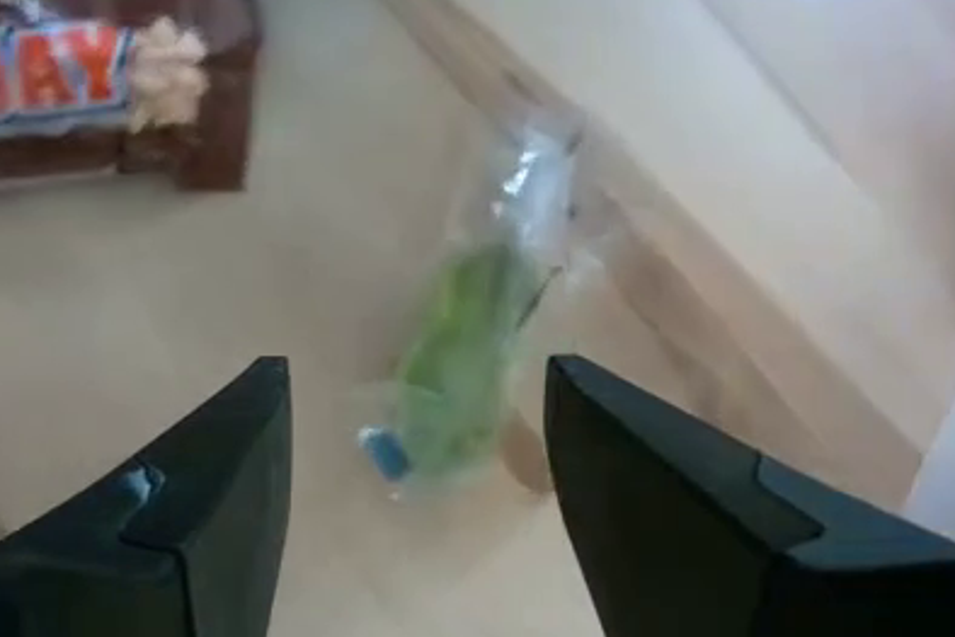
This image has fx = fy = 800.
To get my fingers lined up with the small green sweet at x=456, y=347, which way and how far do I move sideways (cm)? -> right 0.6 cm
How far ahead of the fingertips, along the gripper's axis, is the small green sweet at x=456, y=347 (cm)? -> 4.0 cm
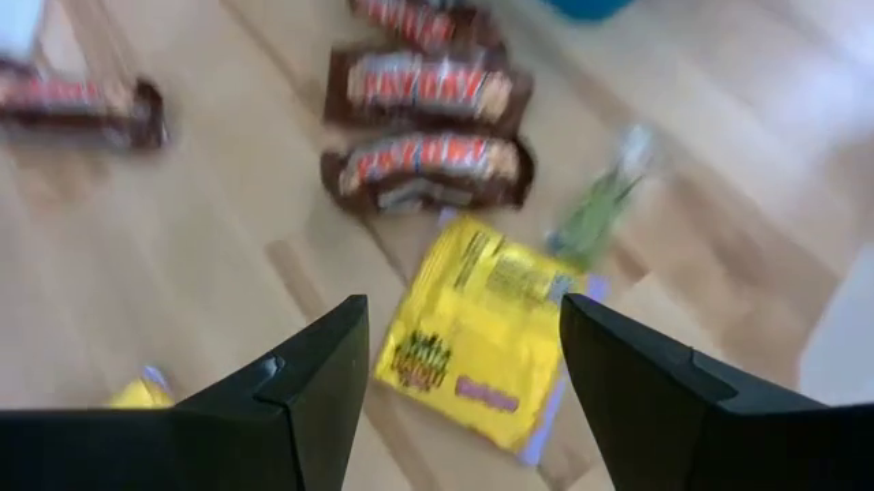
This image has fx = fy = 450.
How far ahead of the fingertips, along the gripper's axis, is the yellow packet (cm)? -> 6.0 cm
